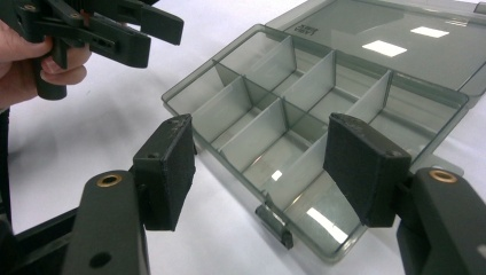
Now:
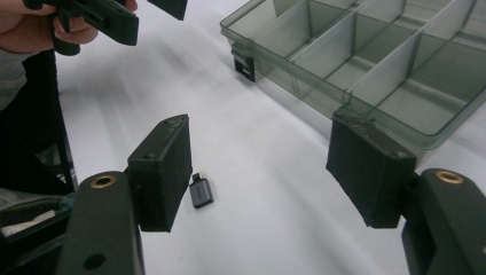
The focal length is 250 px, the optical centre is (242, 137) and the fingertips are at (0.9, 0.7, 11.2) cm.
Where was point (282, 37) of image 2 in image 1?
[221, 111]
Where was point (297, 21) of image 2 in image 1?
[234, 96]
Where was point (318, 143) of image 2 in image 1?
[249, 226]
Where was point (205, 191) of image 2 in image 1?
out of view
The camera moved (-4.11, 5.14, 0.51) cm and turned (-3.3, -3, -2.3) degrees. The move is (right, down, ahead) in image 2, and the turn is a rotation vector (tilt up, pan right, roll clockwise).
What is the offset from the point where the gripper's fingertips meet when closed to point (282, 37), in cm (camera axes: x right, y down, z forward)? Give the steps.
Match in image 1: (221, 111)
Lens distortion: small
With the camera's turn undone = (221, 111) rotated by (3.3, 3, 2.3) degrees = (235, 96)
Disparity in y = 96 - 37 = 59 px
Pixels from centre = 96 - 137 = -41 px
Depth = (focal length * move down - pixels from centre * move ahead) / disparity = (250 * 5.14 - (-41) * 0.51) / 59 = (1285 - (-20.91)) / 59 = 1305.91 / 59 = 22.1 cm
Right of the camera = (x - centre x) * depth / focal length = (282 - 242) * 22.1 / 250 = 3.5 cm
Down from the camera = (y - centre y) * depth / focal length = (37 - 137) * 22.1 / 250 = -8.8 cm
From the fingertips = (right, down, depth) - fingertips = (3.5, -8.8, 22.1) - (0.9, 0.7, 11.2) = (2.6, -9.5, 10.9) cm
Between the fingers? no
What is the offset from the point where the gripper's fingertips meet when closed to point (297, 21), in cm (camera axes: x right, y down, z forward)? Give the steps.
Match in image 1: (234, 96)
Lens distortion: small
With the camera's turn undone = (234, 96) rotated by (3.3, 3, 2.3) degrees = (249, 81)
Disparity in y = 81 - 21 = 60 px
Pixels from centre = 81 - 137 = -56 px
Depth = (focal length * move down - pixels from centre * move ahead) / disparity = (250 * 5.14 - (-56) * 0.51) / 60 = (1285 - (-28.56)) / 60 = 1313.56 / 60 = 21.9 cm
Right of the camera = (x - centre x) * depth / focal length = (297 - 242) * 21.9 / 250 = 4.8 cm
Down from the camera = (y - centre y) * depth / focal length = (21 - 137) * 21.9 / 250 = -10.2 cm
From the fingertips = (right, down, depth) - fingertips = (4.8, -10.2, 21.9) - (0.9, 0.7, 11.2) = (3.9, -10.9, 10.7) cm
Between the fingers? no
